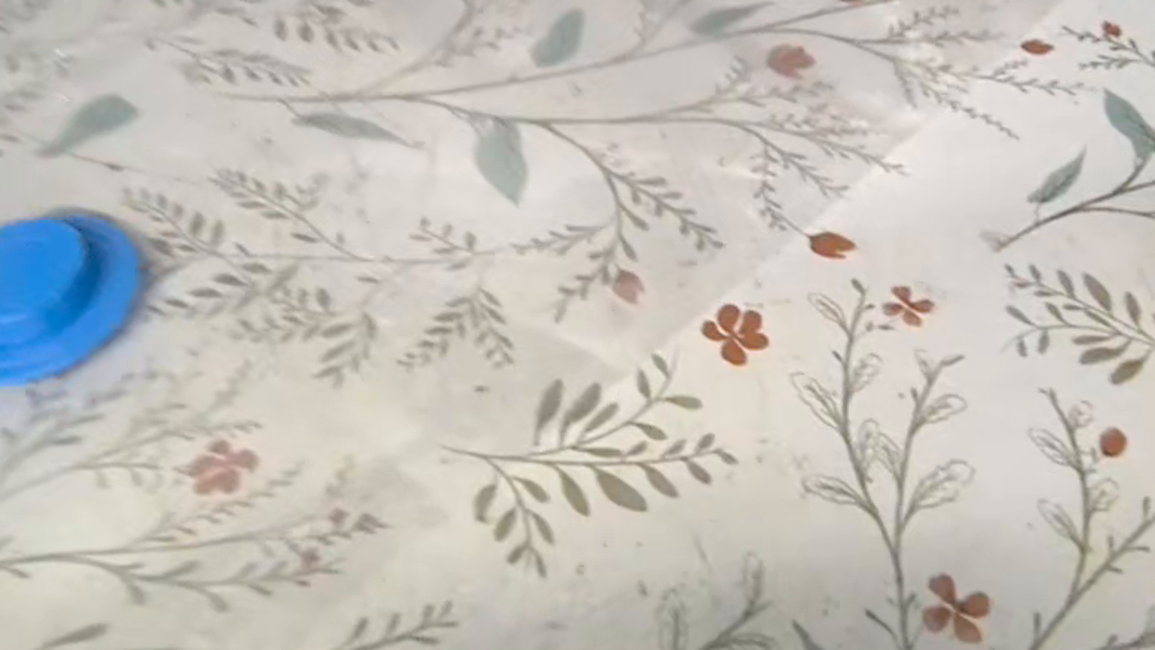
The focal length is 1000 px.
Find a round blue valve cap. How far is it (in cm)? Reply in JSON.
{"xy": [37, 295], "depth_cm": 23.9}
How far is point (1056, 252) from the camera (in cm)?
27.2
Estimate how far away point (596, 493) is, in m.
0.228
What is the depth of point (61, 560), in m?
0.217
